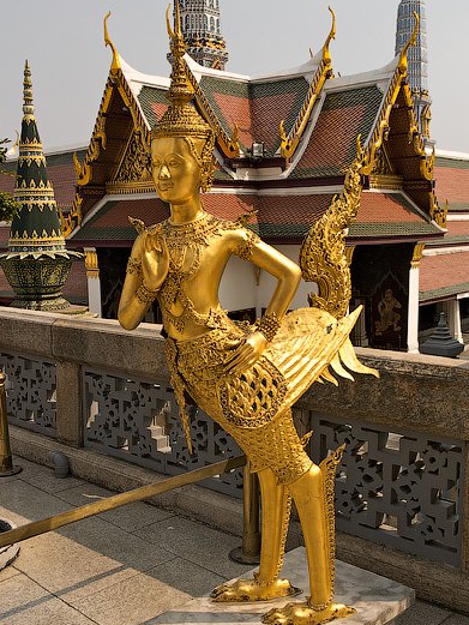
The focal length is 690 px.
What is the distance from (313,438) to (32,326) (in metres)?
2.82

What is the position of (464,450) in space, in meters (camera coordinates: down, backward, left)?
(0.71, -3.55, -1.19)

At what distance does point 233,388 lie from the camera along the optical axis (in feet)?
9.16

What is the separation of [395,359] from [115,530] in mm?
2214

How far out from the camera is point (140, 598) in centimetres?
377

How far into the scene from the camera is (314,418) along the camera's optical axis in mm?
4207

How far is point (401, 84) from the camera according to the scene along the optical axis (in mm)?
14668

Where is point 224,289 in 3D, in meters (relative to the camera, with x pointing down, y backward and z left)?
(-0.47, -14.37, 0.20)

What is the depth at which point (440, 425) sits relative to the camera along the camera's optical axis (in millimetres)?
3565

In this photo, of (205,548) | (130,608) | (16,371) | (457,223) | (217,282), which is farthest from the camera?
(457,223)

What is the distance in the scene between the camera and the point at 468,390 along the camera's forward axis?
3467 millimetres

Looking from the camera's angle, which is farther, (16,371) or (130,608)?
(16,371)

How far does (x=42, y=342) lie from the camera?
19.0 feet

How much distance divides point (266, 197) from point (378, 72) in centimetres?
359

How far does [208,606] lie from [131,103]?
12490 millimetres

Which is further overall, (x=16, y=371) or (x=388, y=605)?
(x=16, y=371)

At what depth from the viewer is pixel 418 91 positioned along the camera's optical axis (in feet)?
175

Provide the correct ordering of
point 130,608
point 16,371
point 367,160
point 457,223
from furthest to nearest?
point 457,223 → point 367,160 → point 16,371 → point 130,608

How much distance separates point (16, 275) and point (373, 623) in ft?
22.9

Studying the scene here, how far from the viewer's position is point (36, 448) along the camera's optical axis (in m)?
5.88

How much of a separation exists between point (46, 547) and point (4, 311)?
2700 mm

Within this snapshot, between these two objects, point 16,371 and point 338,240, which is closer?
point 338,240

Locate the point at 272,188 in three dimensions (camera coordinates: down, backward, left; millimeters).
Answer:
(-2740, -15390, -852)
